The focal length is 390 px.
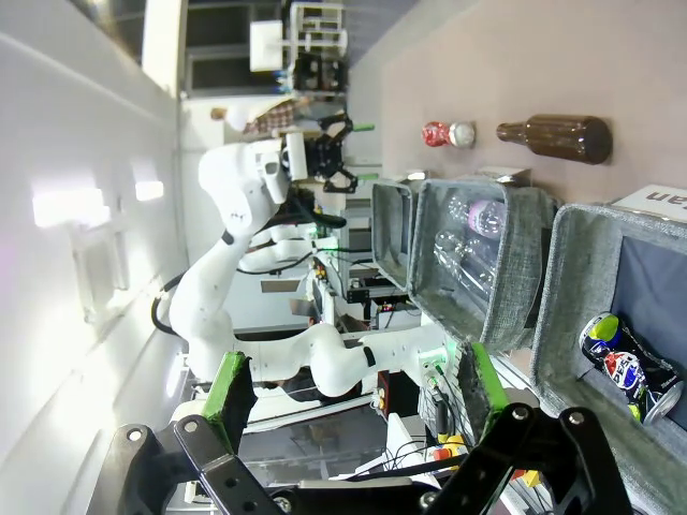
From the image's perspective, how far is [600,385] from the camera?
0.375 m

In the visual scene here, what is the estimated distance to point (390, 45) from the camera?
326.2cm

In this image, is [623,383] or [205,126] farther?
[205,126]

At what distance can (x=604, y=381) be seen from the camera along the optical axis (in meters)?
0.370

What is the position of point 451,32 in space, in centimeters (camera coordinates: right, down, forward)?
(21.2, -46.1, 65.8)

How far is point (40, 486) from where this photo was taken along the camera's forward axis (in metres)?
1.313

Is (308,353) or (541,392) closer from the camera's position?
(541,392)

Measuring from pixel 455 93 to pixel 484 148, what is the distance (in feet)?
0.503

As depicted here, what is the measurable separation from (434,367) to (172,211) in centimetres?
450.8

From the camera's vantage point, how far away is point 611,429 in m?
0.314

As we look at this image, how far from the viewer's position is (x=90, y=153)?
2.465m

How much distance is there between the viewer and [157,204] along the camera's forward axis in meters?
4.103

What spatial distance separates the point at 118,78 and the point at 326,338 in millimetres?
3355

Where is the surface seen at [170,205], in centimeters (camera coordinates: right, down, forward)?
(-222.5, -76.7, 461.7)

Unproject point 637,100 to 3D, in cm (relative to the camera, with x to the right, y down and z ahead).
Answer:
(30.8, -17.4, 30.1)

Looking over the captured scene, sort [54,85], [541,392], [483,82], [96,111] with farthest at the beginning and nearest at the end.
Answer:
[96,111], [54,85], [483,82], [541,392]

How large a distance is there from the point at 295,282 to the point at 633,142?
312.2 cm

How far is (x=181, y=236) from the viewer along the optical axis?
5.196 metres

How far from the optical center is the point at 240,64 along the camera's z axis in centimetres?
492.0

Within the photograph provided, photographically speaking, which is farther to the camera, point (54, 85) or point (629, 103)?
point (54, 85)

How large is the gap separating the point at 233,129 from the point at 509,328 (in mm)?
5280

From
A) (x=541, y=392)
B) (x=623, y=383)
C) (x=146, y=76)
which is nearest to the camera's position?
(x=623, y=383)

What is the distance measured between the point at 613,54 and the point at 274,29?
18.067 ft
